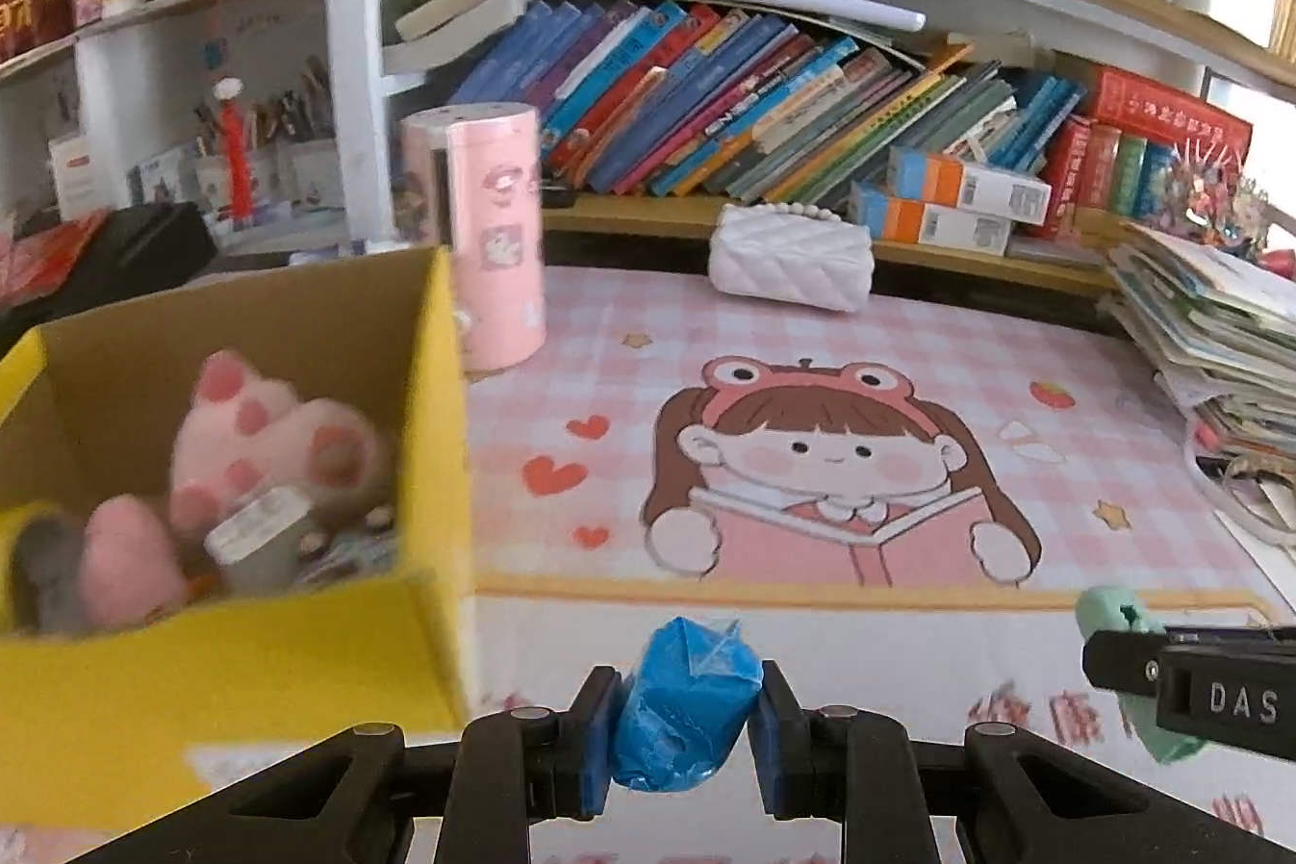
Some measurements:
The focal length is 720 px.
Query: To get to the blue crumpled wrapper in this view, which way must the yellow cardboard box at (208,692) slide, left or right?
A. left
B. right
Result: B. right
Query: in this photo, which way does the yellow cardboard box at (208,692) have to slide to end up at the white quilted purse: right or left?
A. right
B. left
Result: A. right
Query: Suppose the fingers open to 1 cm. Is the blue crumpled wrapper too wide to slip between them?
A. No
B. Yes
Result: B. Yes
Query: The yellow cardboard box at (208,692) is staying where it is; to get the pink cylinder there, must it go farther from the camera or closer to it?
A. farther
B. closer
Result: B. closer
